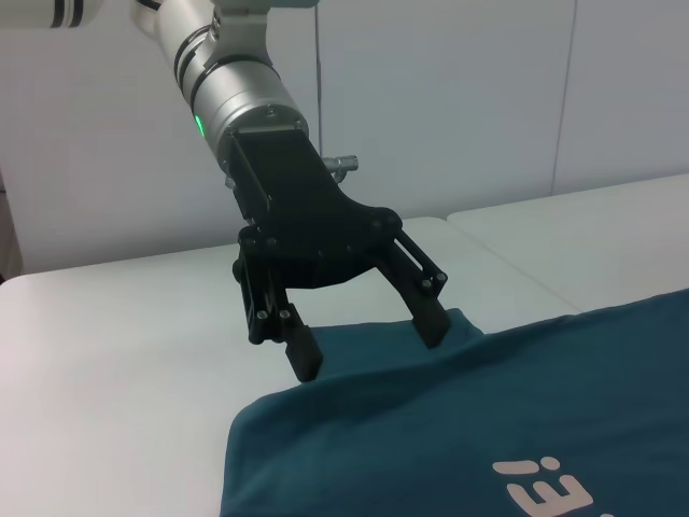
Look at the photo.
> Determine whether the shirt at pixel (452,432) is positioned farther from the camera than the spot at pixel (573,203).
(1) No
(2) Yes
(1)
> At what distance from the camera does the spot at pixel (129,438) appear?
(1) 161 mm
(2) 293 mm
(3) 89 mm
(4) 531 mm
(4)
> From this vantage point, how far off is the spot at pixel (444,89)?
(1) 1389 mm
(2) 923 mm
(2)
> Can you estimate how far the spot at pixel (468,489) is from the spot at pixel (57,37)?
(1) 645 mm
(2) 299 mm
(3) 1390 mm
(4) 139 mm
(1)
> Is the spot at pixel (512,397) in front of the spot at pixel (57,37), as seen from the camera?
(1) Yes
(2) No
(1)
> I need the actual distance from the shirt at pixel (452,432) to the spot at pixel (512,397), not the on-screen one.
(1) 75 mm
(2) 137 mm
(1)
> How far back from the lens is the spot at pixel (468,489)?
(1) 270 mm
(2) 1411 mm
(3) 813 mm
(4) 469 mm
(4)
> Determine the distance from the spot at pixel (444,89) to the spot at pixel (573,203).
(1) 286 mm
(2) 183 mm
(1)
